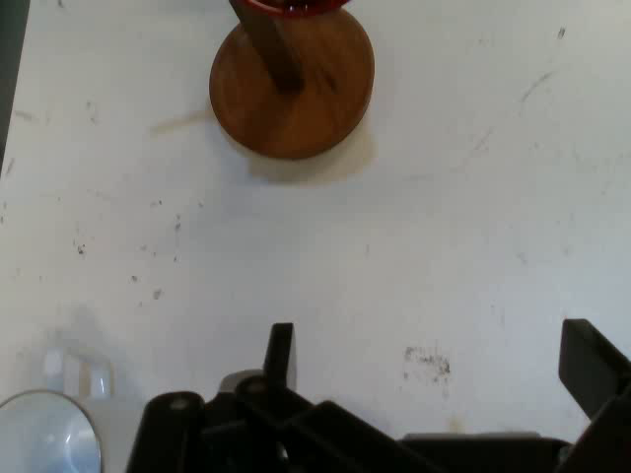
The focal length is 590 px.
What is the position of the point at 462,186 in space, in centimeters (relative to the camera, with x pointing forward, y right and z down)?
(47.2, 11.6, -3.9)

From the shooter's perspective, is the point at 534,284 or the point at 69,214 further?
the point at 69,214

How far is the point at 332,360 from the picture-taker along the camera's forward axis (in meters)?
0.460

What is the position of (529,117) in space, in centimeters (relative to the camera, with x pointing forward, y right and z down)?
(47.5, 16.9, -9.4)

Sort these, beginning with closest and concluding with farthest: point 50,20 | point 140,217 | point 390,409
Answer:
point 390,409 < point 140,217 < point 50,20

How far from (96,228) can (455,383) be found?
1.113 ft

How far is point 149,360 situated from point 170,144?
195 mm

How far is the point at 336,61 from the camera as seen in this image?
510 mm

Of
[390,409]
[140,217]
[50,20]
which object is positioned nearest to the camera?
[390,409]

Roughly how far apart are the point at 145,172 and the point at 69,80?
0.459 feet

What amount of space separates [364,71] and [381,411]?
0.275 m

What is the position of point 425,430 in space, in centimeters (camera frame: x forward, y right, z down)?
(43.2, 7.9, 14.0)

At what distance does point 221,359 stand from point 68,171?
0.240 metres

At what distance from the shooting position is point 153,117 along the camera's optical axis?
1.845 feet

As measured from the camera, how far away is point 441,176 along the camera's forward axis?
47.9 centimetres

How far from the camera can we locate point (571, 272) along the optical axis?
43.7 centimetres

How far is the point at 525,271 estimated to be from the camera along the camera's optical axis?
0.445 m

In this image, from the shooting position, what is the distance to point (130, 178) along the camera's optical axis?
0.549 meters

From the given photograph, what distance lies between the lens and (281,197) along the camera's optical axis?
0.507 meters

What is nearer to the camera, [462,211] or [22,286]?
[462,211]

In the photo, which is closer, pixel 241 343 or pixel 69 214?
pixel 241 343

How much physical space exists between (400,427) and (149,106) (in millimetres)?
365

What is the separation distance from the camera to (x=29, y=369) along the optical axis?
1.703 feet
